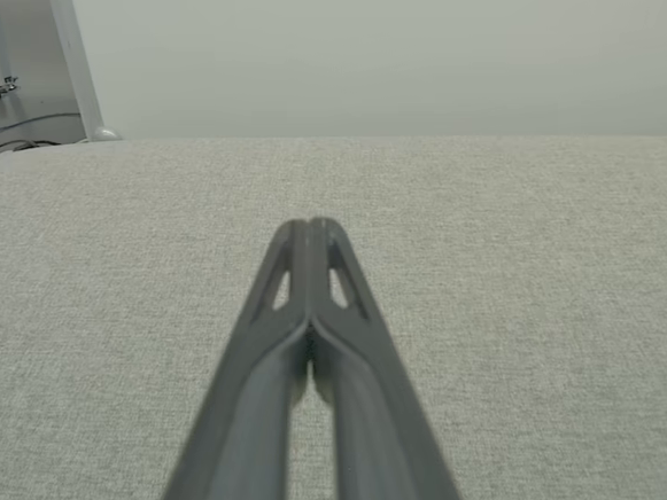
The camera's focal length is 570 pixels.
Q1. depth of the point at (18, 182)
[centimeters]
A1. about 41 centimetres

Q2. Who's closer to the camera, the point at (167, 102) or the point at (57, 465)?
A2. the point at (57, 465)

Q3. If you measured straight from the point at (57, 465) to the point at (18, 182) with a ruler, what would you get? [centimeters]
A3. about 27 centimetres

